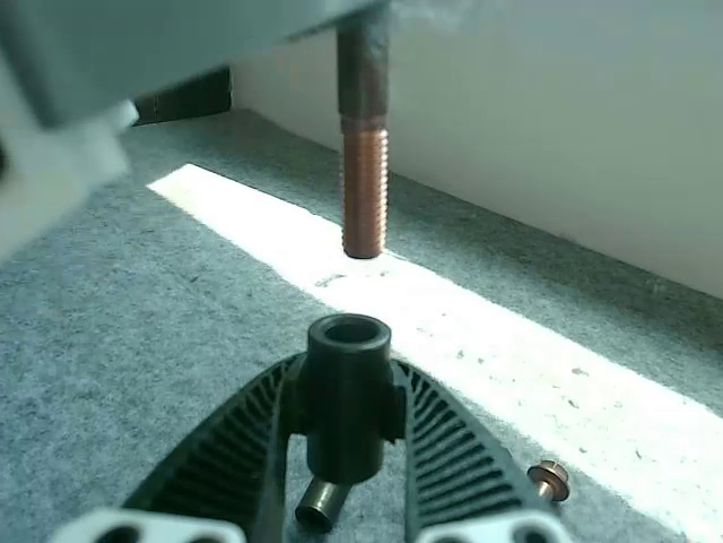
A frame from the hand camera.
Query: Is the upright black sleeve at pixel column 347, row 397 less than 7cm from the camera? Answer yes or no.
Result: No.
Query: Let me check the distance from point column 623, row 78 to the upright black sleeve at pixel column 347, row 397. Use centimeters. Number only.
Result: 40.3
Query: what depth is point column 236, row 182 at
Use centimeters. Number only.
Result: 53.0
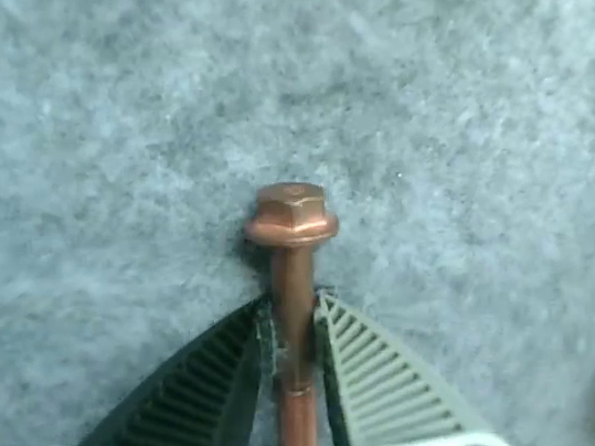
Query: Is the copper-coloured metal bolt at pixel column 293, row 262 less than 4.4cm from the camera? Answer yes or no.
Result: No.
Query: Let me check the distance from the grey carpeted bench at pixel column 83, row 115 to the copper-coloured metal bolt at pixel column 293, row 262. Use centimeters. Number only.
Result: 5.1
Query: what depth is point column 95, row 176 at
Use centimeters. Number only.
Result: 10.2
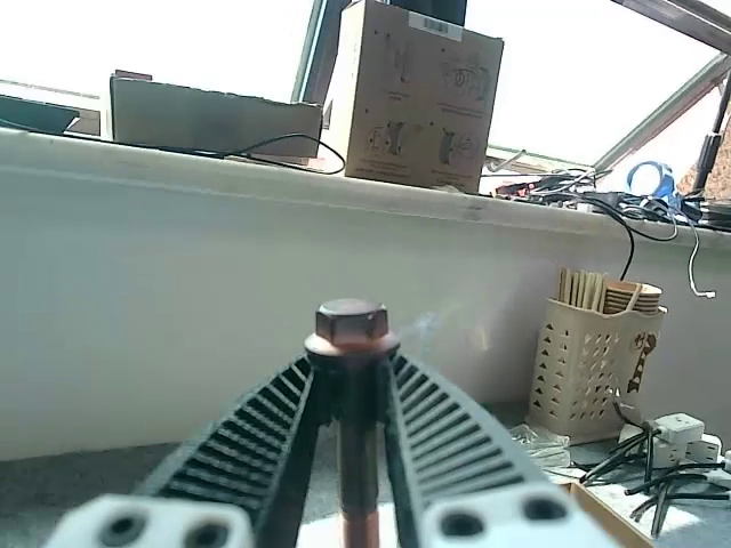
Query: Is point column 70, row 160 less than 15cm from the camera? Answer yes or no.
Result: No.
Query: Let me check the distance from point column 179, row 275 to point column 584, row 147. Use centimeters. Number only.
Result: 128.3
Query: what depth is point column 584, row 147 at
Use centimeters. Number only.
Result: 142.2
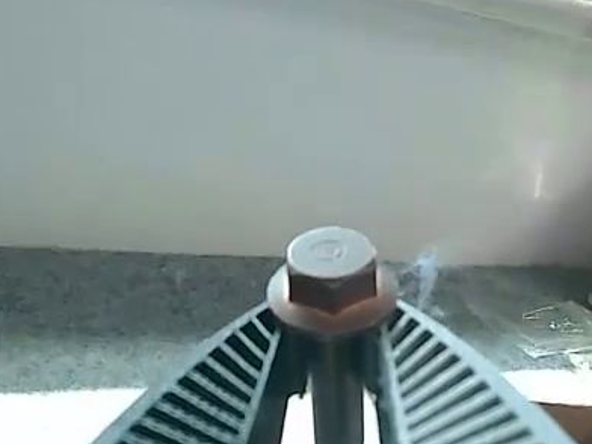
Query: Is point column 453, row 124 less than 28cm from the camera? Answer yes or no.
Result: No.
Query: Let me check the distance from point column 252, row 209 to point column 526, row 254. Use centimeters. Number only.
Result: 29.5
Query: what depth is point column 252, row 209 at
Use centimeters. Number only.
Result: 55.1
